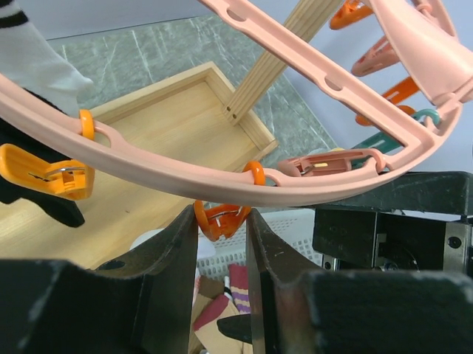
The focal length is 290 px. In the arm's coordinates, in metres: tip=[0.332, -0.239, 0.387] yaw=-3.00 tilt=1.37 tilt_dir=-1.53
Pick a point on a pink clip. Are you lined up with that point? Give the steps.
Pink clip: at (332, 162)
Spot straight below the gripper: (224, 213)
Offset right in the image ≈ 0.040 m
Offset up in the image ≈ 0.022 m
Image right, in the arm's axes = (cos(yaw), sin(yaw)) = (cos(-3.00), sin(-3.00)) = (-0.990, -0.141)
Image up, in the arm's axes = (-sin(yaw), cos(yaw)) = (0.141, -0.990)
Move = offset right × image right + offset up × image up = 0.040 × (-0.990, -0.141) + 0.022 × (0.141, -0.990) = (-0.036, -0.027) m
Target = tip + move = (0.332, -0.239) + (-0.036, -0.027) = (0.296, -0.266) m
Length of the move = √((-0.036)² + (-0.027)²) = 0.045 m
Lined up (within 0.02 m)? 0.045 ≥ 0.02, so no
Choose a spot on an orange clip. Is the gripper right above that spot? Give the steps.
Orange clip: at (224, 219)
Spot straight below the gripper: (224, 213)
Offset right in the image ≈ -0.006 m
Offset up in the image ≈ -0.008 m
Image right, in the arm's axes = (cos(yaw), sin(yaw)) = (cos(-3.00), sin(-3.00)) = (-0.990, -0.141)
Image up, in the arm's axes = (-sin(yaw), cos(yaw)) = (0.141, -0.990)
Move = offset right × image right + offset up × image up = -0.006 × (-0.990, -0.141) + (-0.008) × (0.141, -0.990) = (0.005, 0.009) m
Target = tip + move = (0.332, -0.239) + (0.005, 0.009) = (0.337, -0.230) m
Length of the move = √(0.005² + 0.009²) = 0.010 m
Lined up (within 0.02 m)? 0.010 < 0.02, so yes
